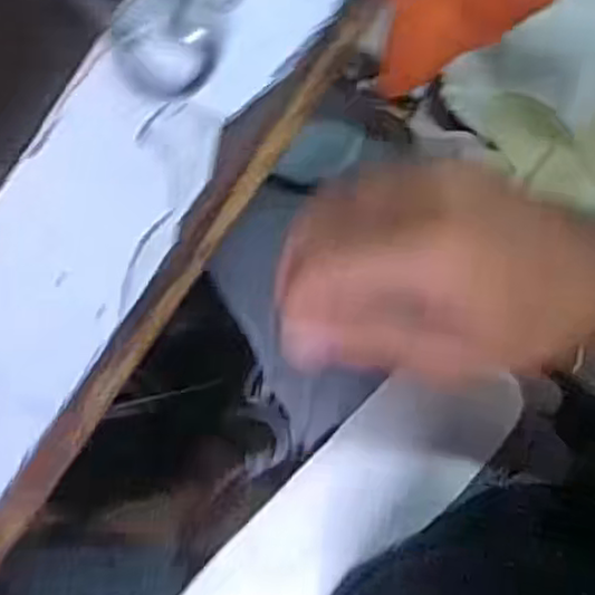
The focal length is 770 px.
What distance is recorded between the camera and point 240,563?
602 mm

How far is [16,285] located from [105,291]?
50 millimetres

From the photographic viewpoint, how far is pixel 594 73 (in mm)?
986

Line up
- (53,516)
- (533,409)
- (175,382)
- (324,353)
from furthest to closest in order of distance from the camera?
(175,382)
(53,516)
(533,409)
(324,353)

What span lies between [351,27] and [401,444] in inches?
11.87

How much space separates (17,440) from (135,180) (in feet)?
0.500

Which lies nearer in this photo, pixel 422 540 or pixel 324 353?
pixel 324 353

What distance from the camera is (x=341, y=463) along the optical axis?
579mm

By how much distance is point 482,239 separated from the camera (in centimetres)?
26.3

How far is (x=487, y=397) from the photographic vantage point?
0.556 meters

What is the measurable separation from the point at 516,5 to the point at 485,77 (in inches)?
22.68

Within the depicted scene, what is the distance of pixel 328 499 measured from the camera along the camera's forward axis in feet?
1.918

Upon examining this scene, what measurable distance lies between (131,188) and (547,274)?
0.228 meters

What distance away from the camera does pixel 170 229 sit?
0.406m

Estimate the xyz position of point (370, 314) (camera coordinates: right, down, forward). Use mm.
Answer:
(26, 6, 277)

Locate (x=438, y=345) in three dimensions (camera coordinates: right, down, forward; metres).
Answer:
(0.051, 0.017, 0.274)

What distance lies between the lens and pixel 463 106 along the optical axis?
103.8cm

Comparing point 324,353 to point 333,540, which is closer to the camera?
point 324,353

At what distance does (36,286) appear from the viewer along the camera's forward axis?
41.3 centimetres

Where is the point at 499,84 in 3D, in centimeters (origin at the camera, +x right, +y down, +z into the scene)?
(27.1, -28.5, 102.0)

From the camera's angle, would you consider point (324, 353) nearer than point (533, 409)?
Yes

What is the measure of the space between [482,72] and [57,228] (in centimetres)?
75.5

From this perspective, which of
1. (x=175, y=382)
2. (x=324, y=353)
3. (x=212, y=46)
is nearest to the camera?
(x=324, y=353)
